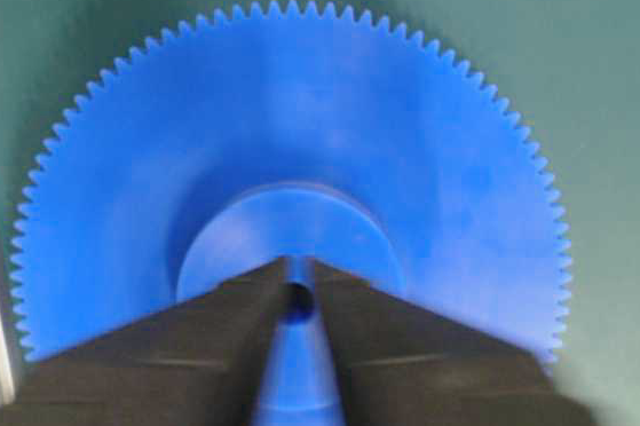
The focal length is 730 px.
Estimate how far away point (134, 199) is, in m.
0.19
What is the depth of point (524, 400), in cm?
8.9
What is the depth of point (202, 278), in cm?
18.9
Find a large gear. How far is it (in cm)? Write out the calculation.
Location: (260, 135)
Edge pixels: (31, 179), (551, 182)
Size in the image = √((551 − 31)² + (182 − 179)²) = 520 px
Actual size ≈ 13.8 cm
Depth = focal length × actual size / size in the image = 730 × 13.8 / 520 = 19.4 cm
